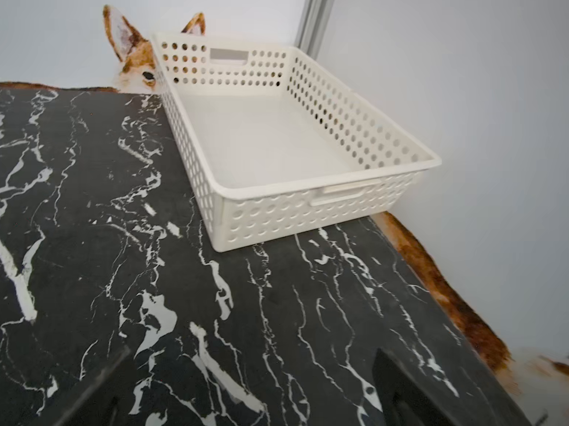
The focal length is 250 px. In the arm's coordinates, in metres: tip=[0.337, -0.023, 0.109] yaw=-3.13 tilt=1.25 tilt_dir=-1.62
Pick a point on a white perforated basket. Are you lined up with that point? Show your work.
White perforated basket: at (298, 160)
Where the gripper would land if lowered vertically: (230, 407)
Offset right in the picture ≈ 0.073 m
Offset up in the picture ≈ 0.268 m
Picture right, in the arm's axes = (cos(yaw), sin(yaw)) = (cos(-3.13), sin(-3.13)) = (-1.000, -0.012)
Picture up, in the arm's axes = (-sin(yaw), cos(yaw)) = (0.012, -1.000)
Move = offset right * picture right + offset up * picture up = 0.073 * (-1.000, -0.012) + 0.268 * (0.012, -1.000) = (-0.070, -0.269) m
Target = tip + move = (0.337, -0.023) + (-0.070, -0.269) = (0.267, -0.292) m
Distance to move = sqrt((-0.070)^2 + (-0.269)^2) = 0.278 m
Lined up (within 0.02 m)? 0.278 >= 0.02, so no
